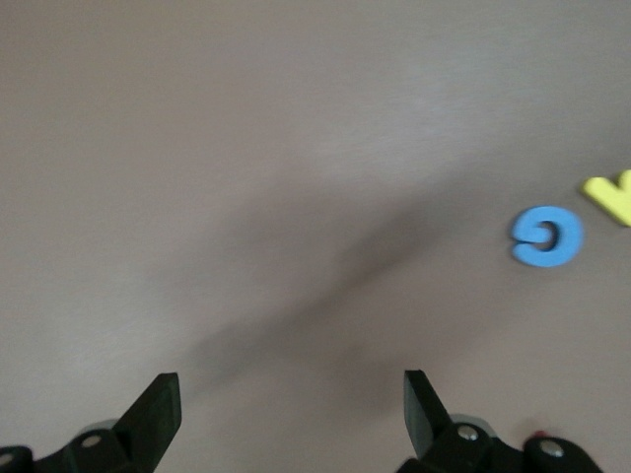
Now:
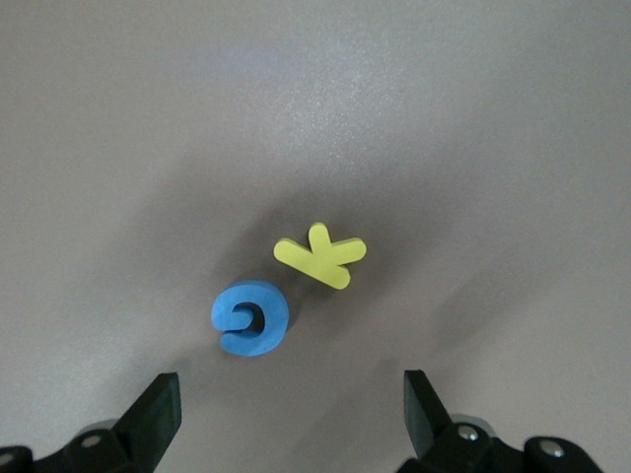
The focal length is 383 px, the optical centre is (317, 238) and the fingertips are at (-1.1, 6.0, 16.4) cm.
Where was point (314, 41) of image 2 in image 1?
out of view
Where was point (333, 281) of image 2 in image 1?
out of view
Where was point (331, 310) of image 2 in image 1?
[615, 244]
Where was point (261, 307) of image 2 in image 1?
[561, 228]
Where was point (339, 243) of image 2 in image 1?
out of view
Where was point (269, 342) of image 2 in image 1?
[558, 258]
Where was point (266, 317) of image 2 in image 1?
[562, 237]
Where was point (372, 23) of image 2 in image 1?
out of view
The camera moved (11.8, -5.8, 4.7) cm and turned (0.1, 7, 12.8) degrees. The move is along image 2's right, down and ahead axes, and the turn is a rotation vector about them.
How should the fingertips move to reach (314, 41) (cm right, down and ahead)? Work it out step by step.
Same point in image 1: out of view, so can't triangulate
Depth by eye ≈ 14.7 cm
Right of the camera = (x − centre x) × depth ÷ focal length = (314 − 317) × 14.7 ÷ 383 = -0.1 cm
Down from the camera = (y − centre y) × depth ÷ focal length = (41 − 238) × 14.7 ÷ 383 = -7.6 cm
From the fingertips = (right, down, depth) − fingertips = (-0.1, -7.6, 14.7) − (-1.1, 6.0, 16.4) = (1.0, -13.6, -1.7) cm
Between the fingers? no
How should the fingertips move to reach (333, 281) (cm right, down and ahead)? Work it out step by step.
Same point in image 1: out of view, so can't triangulate
Depth by eye ≈ 15.5 cm
Right of the camera = (x − centre x) × depth ÷ focal length = (333 − 317) × 15.5 ÷ 383 = 0.6 cm
Down from the camera = (y − centre y) × depth ÷ focal length = (281 − 238) × 15.5 ÷ 383 = 1.7 cm
From the fingertips = (right, down, depth) − fingertips = (0.6, 1.7, 15.5) − (-1.1, 6.0, 16.4) = (1.7, -4.3, -0.9) cm
Between the fingers? no
